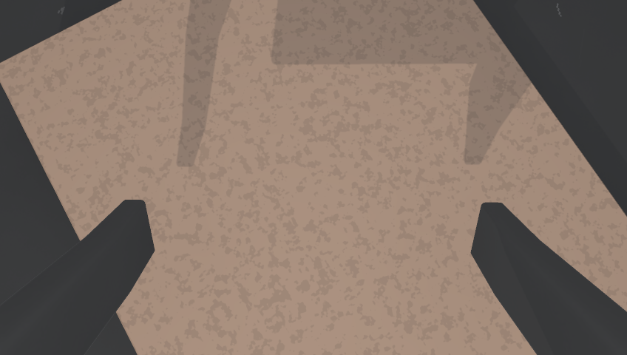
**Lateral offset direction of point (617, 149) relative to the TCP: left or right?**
right

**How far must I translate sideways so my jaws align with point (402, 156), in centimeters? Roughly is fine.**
right: 3 centimeters

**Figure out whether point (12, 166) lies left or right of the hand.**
left

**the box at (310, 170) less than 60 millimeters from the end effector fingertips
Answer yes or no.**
yes

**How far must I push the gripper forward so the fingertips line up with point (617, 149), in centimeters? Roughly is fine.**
approx. 7 centimeters

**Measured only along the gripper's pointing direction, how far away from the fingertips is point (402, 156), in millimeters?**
approx. 36 millimeters

